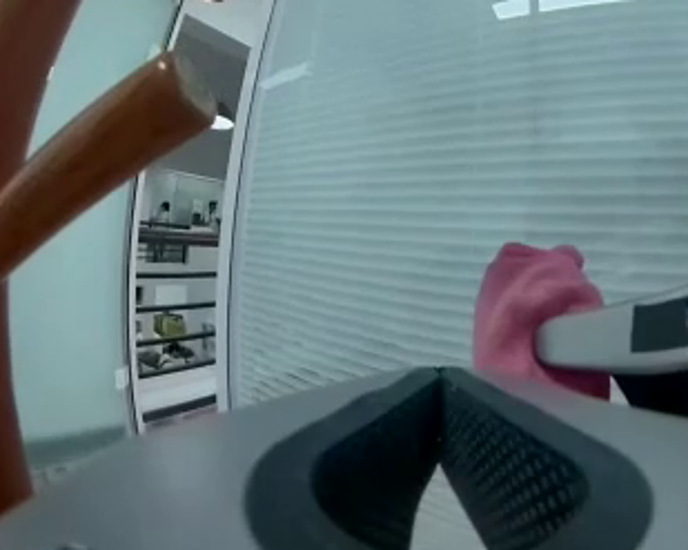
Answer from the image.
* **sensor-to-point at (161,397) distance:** 159 cm.
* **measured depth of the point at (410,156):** 45 cm.
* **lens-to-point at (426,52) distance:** 42 cm.
